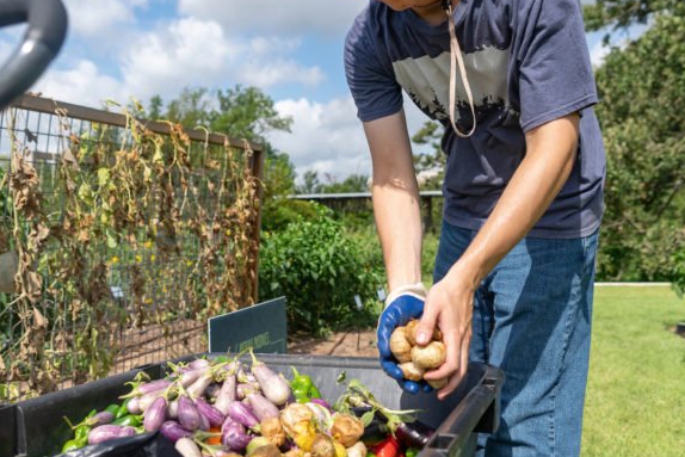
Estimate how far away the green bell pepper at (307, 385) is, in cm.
195.2
